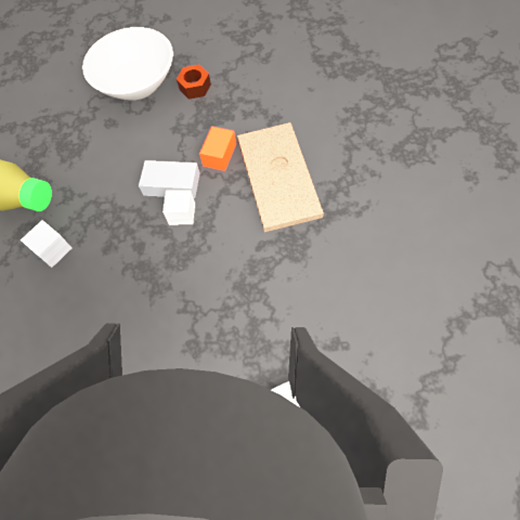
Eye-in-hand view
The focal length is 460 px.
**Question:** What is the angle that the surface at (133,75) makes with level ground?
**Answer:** 0 deg.

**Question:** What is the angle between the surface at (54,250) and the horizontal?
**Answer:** 90 deg.

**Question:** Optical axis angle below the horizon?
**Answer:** 65 deg.

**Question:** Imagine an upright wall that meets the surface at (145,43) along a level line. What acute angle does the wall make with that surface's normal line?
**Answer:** 56 deg.

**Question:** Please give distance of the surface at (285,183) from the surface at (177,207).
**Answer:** 4 inches.

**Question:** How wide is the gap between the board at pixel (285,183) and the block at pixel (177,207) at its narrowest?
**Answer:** 2 inches.

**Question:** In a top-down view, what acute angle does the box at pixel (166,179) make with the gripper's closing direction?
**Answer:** 6 deg.

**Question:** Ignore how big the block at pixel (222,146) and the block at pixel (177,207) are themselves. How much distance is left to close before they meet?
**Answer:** 2 inches.

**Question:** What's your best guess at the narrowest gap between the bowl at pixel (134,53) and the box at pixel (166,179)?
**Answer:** 3 inches.

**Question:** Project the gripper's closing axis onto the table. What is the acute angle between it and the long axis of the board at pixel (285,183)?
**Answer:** 76 deg.

